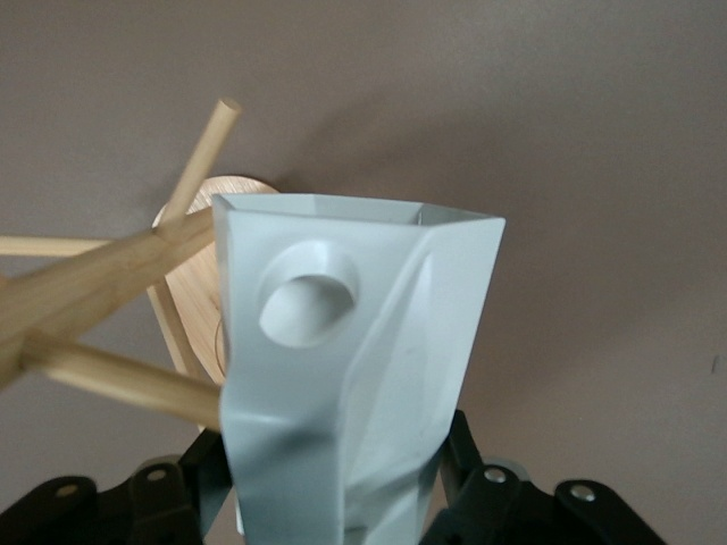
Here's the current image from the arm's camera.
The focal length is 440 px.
Prompt: How far is the cup at x=353, y=363 from where the picture was taken?
Response: 10 cm

Prompt: How far is point x=19, y=388 from where the picture was taken?
Response: 37 cm

Prompt: How far is point x=23, y=94 from where the picture was taken?
Response: 31 cm

Prompt: How far is point x=311, y=34 from where the picture was taken?
Response: 32 cm

